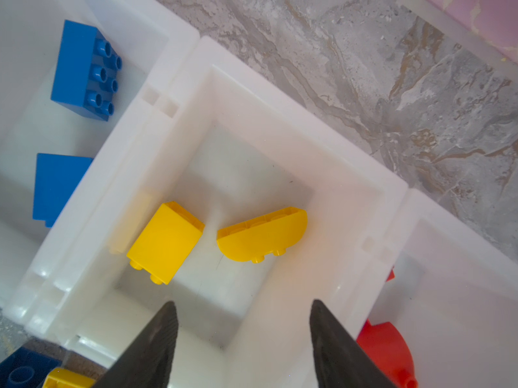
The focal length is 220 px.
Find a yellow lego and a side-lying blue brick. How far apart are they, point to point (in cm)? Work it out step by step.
Yellow lego: pixel (165, 243), depth ≈ 13.8 cm
Side-lying blue brick: pixel (85, 85), depth ≈ 13.5 cm
Difference across the image ≈ 10.4 cm
Depth difference = 13.8 - 13.5 = 0.3 cm
Total distance = √(difference across the image² + depth difference²) = √(10.4² + 0.3²) = 10.4 cm
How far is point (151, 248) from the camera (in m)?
0.137
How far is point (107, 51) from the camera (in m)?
0.146
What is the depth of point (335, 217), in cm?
13.5
